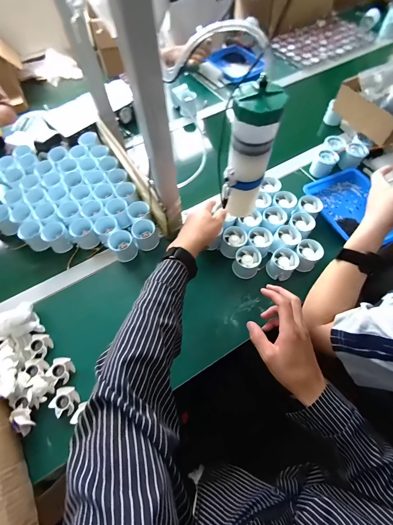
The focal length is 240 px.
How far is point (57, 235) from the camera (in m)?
0.544
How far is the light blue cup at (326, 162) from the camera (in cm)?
63.9
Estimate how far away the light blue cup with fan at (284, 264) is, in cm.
51.2
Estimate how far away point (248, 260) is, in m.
0.493
